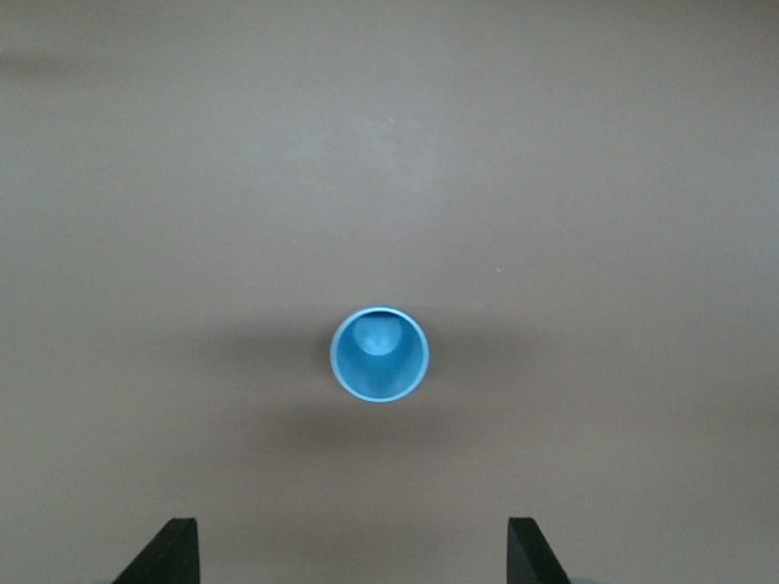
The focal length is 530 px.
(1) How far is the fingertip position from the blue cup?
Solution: 36.1 centimetres
